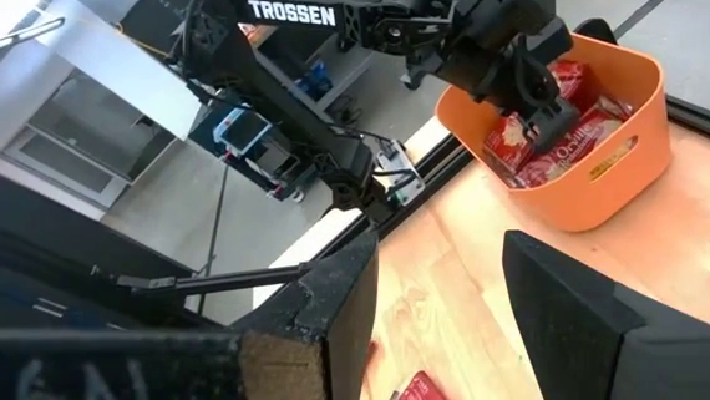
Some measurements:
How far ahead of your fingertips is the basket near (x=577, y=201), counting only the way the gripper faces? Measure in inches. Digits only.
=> 11.0
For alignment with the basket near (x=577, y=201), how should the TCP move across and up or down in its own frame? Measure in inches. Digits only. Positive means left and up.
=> -6.6, -4.3
